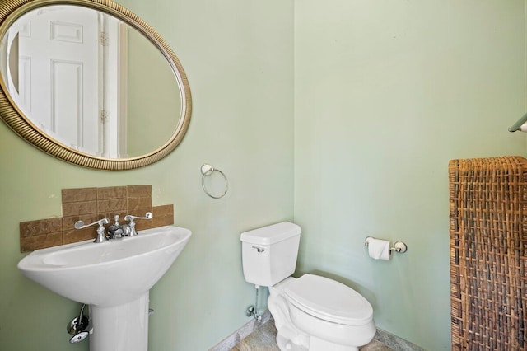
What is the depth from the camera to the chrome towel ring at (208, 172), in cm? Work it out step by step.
Edges: (214, 167), (214, 199)
Real size across the line of sight ≈ 18.6 cm
Apparent size = 199 − 167 = 32 px
Focal length ≈ 220 px
Depth = focal length × real size / apparent size = 220 × 18.6 / 32 = 127.9 cm
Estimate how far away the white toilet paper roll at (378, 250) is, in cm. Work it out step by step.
Edges: (367, 249), (390, 249)
Real size across the line of sight ≈ 14.3 cm
Apparent size = 390 − 367 = 23 px
Depth = focal length × real size / apparent size = 220 × 14.3 / 23 = 136.8 cm
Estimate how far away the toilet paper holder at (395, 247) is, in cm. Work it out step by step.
Edges: (364, 241), (407, 248)
Real size across the line of sight ≈ 27.1 cm
Apparent size = √((407 − 364)² + (248 − 241)²) = 44 px
Depth = focal length × real size / apparent size = 220 × 27.1 / 44 = 135.5 cm
